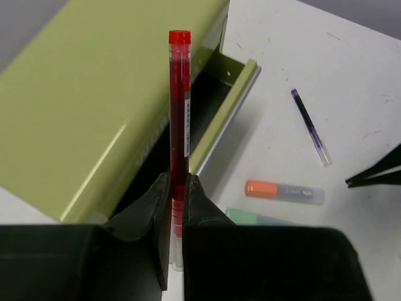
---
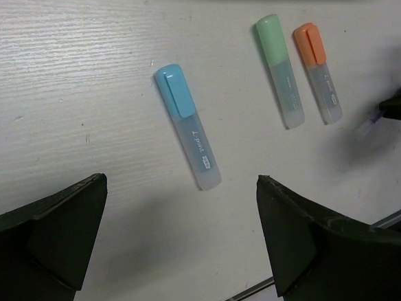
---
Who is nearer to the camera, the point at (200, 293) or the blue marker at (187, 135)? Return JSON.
{"estimate": "blue marker at (187, 135)"}

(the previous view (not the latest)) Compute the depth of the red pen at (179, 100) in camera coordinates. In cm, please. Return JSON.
{"estimate_cm": 12.1}

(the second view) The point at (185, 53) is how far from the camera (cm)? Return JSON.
{"estimate_cm": 24.0}

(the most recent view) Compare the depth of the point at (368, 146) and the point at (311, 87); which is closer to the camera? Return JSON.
{"estimate": "point at (311, 87)"}

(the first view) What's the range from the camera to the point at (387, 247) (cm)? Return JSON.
{"estimate_cm": 39.4}

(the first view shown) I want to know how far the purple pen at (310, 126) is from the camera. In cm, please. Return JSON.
{"estimate_cm": 45.3}

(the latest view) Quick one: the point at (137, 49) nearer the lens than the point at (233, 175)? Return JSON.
{"estimate": true}

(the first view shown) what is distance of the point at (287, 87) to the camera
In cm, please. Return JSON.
{"estimate_cm": 48.4}

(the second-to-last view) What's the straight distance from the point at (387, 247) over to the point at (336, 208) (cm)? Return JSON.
{"estimate_cm": 8.4}

